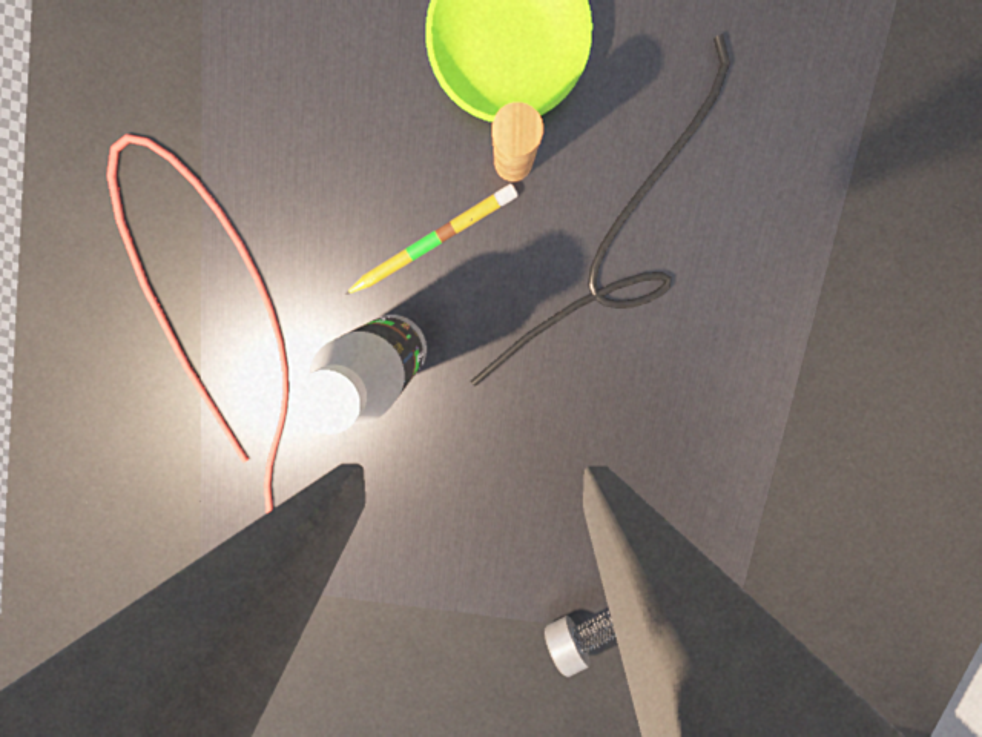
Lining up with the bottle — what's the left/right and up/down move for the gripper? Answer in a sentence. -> In the plane normal to the approach direction, the tool must move to align with the bottle by 6.2 cm left and 0.9 cm up.
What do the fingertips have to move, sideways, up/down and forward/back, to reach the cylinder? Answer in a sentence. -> Your fingertips get to the cylinder if you move the hand 1.3 cm right, 12.1 cm up and 13.9 cm forward.
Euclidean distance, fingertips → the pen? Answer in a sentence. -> From the end effector fingertips to the pen it is 23.0 cm.
